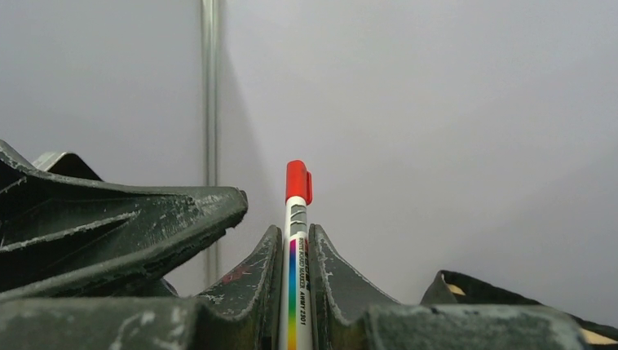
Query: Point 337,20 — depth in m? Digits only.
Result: 0.768
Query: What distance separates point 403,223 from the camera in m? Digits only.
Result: 0.722
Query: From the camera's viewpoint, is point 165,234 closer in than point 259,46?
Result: Yes.
